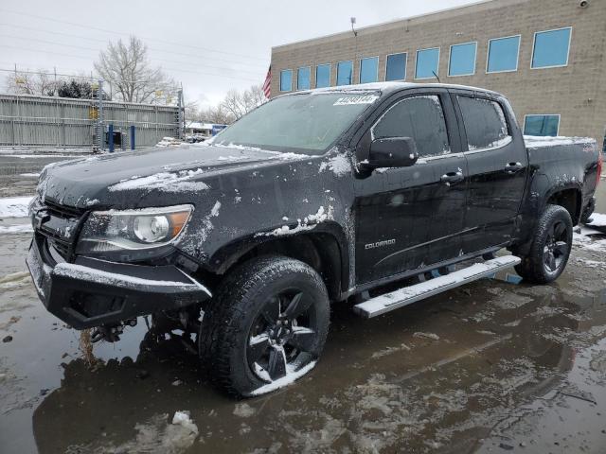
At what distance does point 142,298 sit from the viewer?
2162mm

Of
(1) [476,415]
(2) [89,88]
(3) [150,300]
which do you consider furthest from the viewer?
(2) [89,88]

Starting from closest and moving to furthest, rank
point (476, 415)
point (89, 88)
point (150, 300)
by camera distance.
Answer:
point (150, 300), point (476, 415), point (89, 88)

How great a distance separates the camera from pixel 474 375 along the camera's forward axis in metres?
3.06

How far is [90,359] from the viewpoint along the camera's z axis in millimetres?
3068

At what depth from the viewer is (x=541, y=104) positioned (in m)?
21.4

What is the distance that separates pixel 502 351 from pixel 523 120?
2148 centimetres

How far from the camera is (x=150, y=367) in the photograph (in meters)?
3.02

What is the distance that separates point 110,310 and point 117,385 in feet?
2.72

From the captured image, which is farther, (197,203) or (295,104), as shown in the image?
(295,104)

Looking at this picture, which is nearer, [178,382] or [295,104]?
[178,382]

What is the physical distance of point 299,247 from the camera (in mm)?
2967

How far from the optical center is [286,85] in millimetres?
34750

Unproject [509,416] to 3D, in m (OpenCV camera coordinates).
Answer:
(1.15, 1.06, 2.61)

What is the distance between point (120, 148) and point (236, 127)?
2055 centimetres

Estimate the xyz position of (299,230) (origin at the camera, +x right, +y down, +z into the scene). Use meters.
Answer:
(-0.02, 0.02, 2.66)

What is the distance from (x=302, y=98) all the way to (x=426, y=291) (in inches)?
72.1

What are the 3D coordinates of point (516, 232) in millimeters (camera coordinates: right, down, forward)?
(2030, 50, 4453)

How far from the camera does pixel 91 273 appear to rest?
2127mm

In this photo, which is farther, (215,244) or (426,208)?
(426,208)

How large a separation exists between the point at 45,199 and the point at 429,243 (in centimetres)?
259

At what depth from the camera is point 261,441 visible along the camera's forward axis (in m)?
2.32

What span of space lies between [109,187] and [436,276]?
9.89 ft
